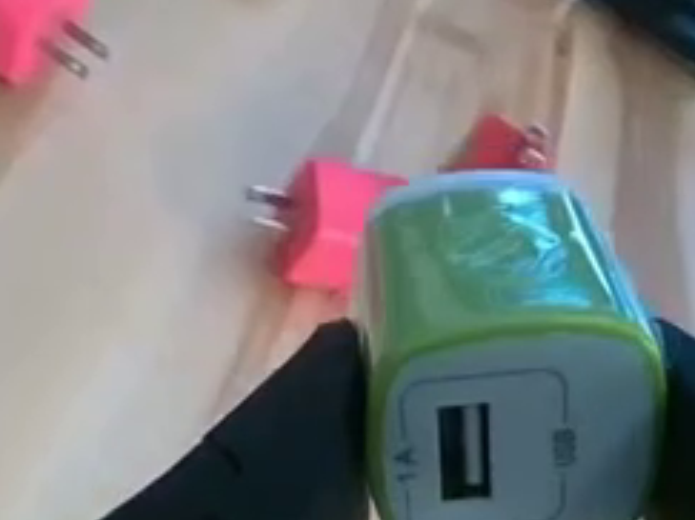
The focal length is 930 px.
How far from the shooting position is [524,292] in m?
0.088

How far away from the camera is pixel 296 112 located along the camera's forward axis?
35.1cm

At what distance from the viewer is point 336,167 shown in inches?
11.74

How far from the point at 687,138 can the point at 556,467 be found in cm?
43.1

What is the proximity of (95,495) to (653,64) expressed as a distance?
1.288ft

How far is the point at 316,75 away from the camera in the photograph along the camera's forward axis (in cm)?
36.8

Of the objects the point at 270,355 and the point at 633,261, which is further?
the point at 633,261

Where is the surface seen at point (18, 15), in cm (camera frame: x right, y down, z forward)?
(-9.5, -7.2, 27.5)

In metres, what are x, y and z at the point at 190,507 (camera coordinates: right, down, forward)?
(-0.011, 0.017, 0.066)

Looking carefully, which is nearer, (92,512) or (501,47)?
(92,512)

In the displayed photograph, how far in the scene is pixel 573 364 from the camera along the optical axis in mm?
84

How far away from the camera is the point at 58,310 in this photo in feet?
0.866

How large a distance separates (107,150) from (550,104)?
0.224 meters

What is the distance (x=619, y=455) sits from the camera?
0.087 meters

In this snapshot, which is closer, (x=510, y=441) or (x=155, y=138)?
(x=510, y=441)

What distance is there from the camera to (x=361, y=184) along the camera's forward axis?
29.7 centimetres

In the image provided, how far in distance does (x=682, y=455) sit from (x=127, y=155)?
0.810 feet
